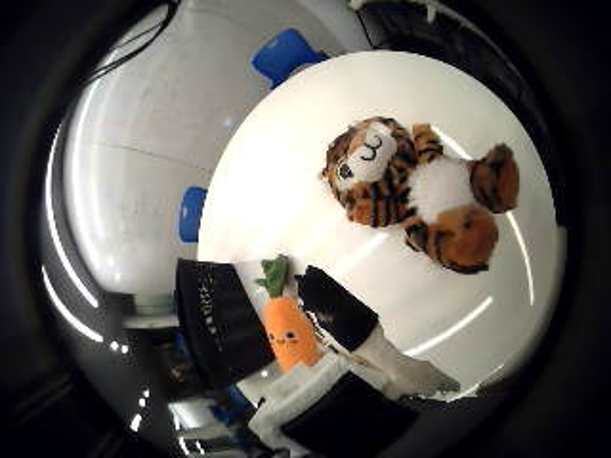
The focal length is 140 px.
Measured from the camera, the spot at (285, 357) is thirteen centimetres away.
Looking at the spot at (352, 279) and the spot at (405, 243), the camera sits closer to the spot at (405, 243).
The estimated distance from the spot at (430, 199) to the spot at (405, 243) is six centimetres.
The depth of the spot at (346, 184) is twelve centimetres.
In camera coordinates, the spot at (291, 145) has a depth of twenty-five centimetres.
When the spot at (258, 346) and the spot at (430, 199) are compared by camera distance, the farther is the spot at (258, 346).
